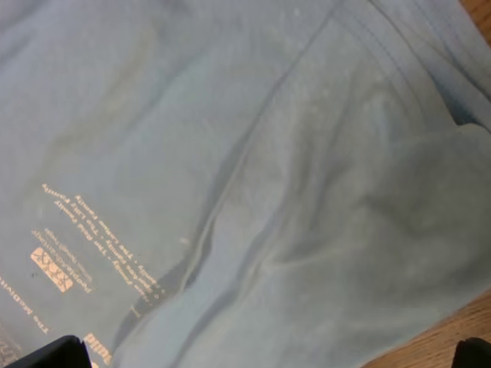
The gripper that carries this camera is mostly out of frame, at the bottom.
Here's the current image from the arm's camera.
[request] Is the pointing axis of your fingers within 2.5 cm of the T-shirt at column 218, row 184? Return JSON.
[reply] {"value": false}
